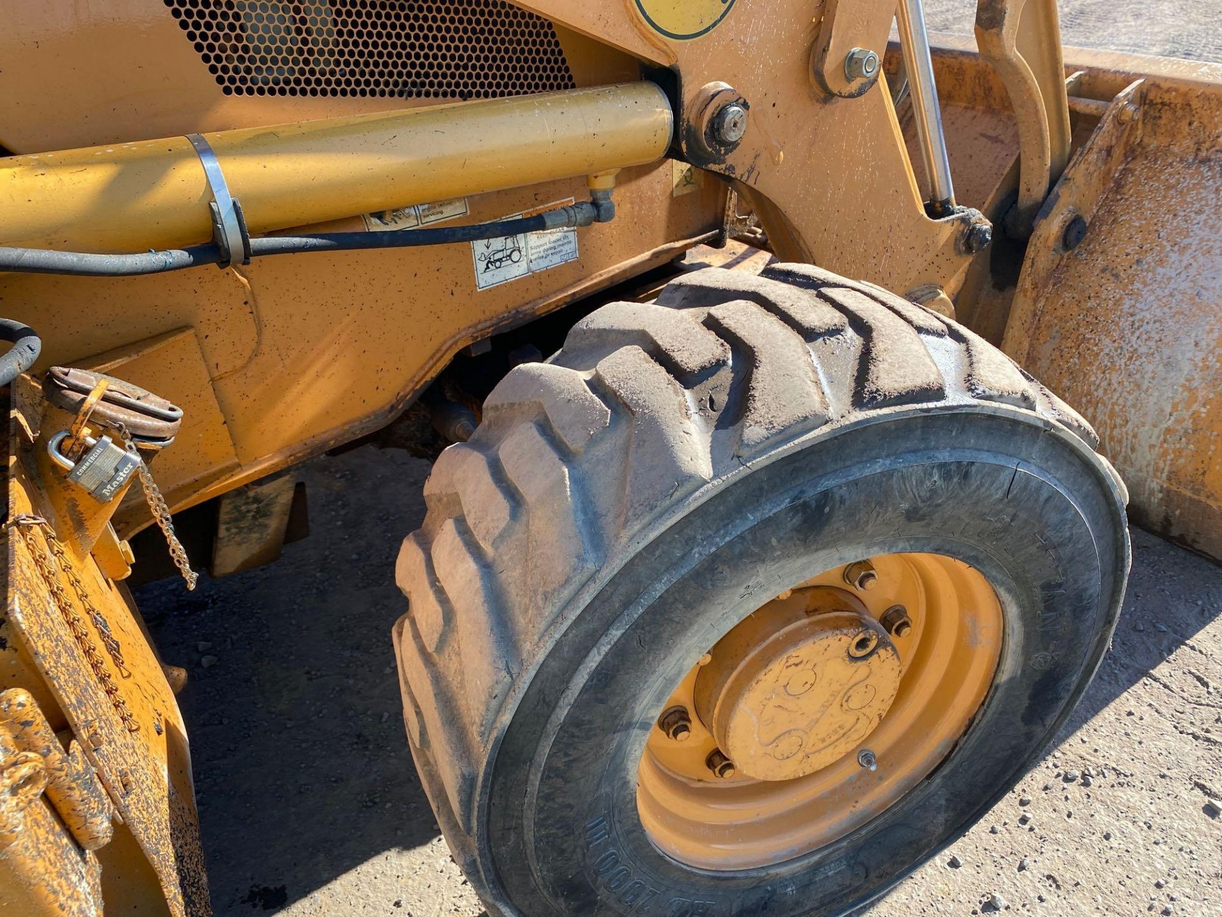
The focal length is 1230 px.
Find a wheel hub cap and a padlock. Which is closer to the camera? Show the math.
Wheel hub cap: pixel (795, 688), depth ≈ 133.1 cm
Padlock: pixel (97, 466), depth ≈ 104.8 cm
Compare the depths: 104.8 < 133.1
Closer to the camera: padlock
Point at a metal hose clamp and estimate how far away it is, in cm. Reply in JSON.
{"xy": [223, 208], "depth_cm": 112.8}
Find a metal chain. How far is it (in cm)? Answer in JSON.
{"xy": [74, 615], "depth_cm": 103.8}
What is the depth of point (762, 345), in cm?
115.6
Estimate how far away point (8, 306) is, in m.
1.12
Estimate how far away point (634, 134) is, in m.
1.36
